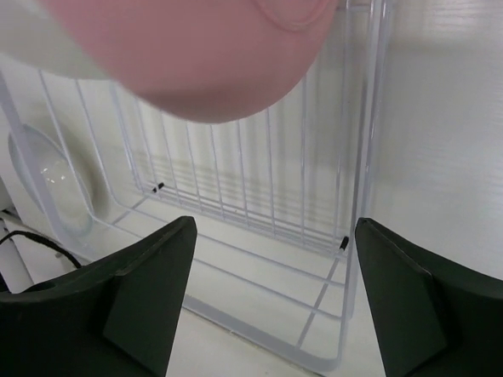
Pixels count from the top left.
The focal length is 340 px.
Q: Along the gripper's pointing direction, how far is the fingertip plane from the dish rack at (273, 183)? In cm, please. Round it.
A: 12 centimeters
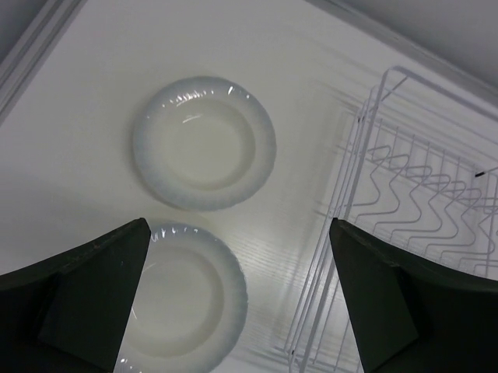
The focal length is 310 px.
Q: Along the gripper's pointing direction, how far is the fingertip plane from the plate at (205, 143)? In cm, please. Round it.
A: 24 centimeters
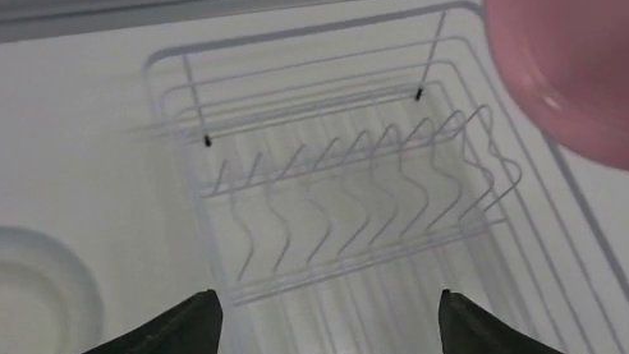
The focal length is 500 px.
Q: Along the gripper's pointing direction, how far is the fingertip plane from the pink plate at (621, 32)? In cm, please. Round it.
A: 18 centimeters
